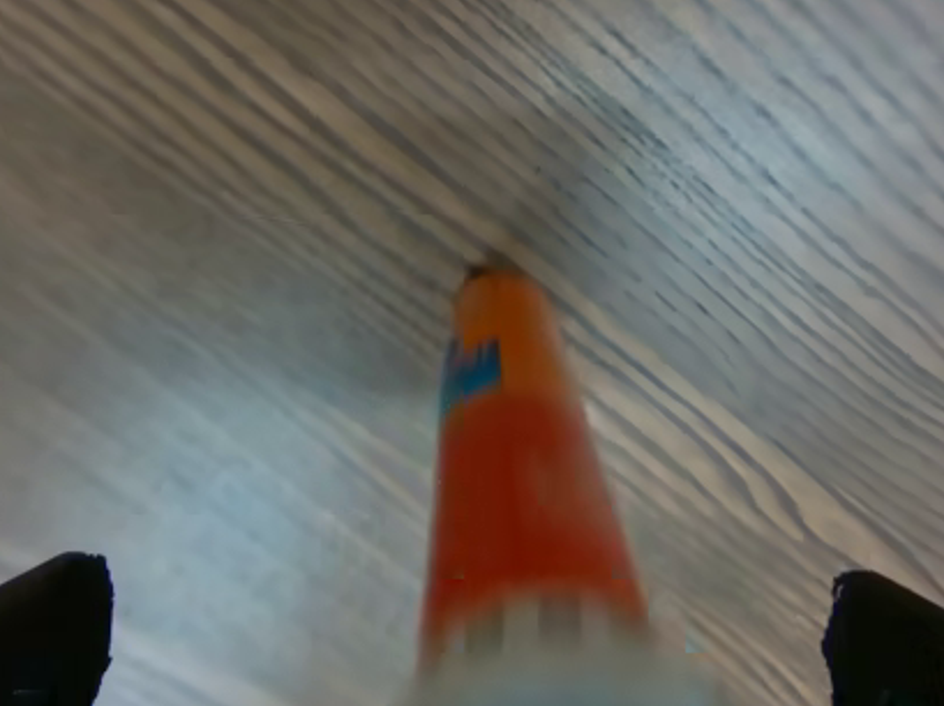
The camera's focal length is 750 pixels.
**Question:** Measure how far the orange tube is from the gripper's fingertips. (Unit: cm)
**Answer:** 1.2 centimetres

